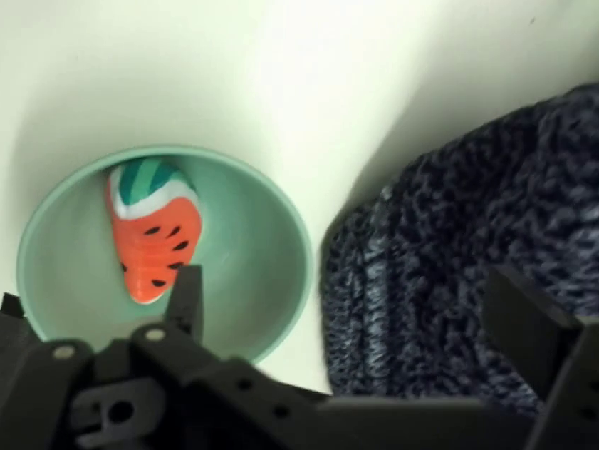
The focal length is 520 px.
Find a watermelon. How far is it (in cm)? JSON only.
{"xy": [156, 240], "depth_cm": 31.9}
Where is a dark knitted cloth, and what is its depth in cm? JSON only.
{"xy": [495, 194], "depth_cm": 30.2}
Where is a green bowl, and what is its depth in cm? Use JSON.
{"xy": [252, 244], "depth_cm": 36.1}
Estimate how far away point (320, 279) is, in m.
0.427
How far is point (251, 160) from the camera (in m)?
0.370
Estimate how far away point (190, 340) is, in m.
0.115
